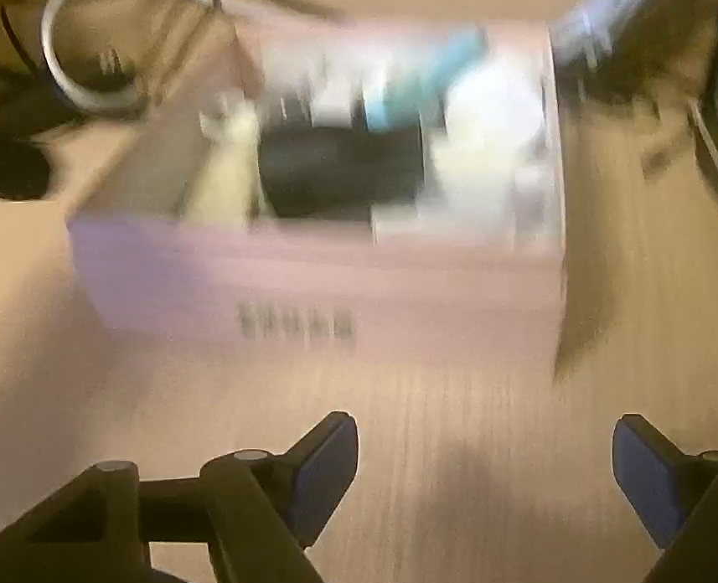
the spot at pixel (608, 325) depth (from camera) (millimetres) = 247
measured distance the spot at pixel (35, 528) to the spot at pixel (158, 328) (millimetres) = 194
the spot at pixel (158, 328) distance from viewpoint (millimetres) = 259
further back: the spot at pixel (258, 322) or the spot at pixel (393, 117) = spot at pixel (393, 117)
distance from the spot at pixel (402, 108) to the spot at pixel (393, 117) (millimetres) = 12
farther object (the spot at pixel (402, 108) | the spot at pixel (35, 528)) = spot at pixel (402, 108)
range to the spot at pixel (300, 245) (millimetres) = 195
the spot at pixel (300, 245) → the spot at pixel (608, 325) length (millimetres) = 136
